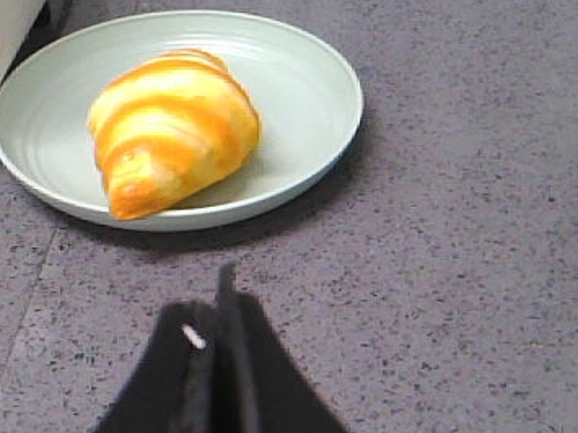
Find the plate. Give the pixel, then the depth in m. column 308, row 82, 0.454 meters
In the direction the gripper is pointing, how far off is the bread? 0.230 meters.
